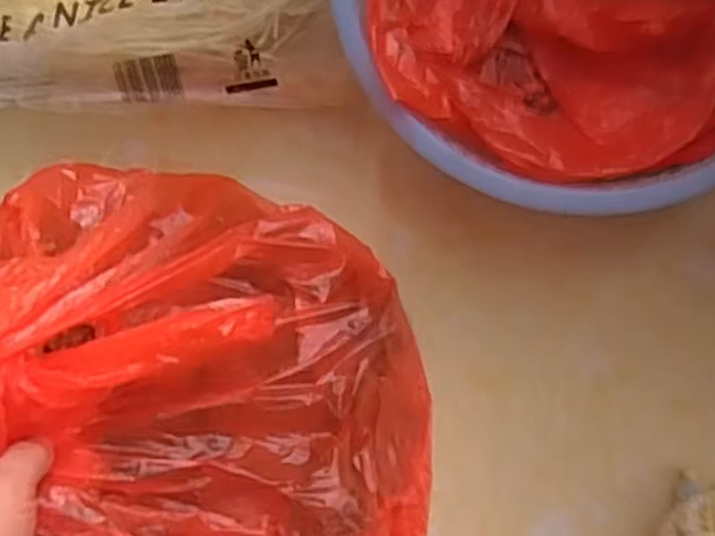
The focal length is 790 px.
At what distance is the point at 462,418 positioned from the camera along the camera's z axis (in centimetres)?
49.5

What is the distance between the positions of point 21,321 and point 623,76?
346mm

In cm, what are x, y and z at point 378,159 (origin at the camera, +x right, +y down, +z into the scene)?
(1.6, -7.2, 51.8)

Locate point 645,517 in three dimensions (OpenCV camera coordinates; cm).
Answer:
(17.4, 15.0, 45.9)

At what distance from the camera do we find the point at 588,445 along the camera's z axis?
471mm

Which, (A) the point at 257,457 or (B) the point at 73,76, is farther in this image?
(B) the point at 73,76

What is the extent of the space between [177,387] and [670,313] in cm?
29.2

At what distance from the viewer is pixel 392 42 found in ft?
1.365

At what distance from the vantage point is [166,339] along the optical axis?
0.397 metres

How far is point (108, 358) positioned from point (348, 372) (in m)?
0.127

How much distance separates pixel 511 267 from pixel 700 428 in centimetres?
15.2

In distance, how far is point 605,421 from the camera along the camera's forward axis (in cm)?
46.9

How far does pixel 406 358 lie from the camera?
48.4 centimetres

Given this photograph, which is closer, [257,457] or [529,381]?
[257,457]

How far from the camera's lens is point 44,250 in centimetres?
43.7

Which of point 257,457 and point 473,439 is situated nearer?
point 257,457

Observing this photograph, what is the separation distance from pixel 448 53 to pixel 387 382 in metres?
0.195

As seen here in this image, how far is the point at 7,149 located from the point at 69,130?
0.145 feet

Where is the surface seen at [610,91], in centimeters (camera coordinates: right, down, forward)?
(15.4, -10.7, 45.5)

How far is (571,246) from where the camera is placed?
0.474m

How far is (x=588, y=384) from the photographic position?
473 mm
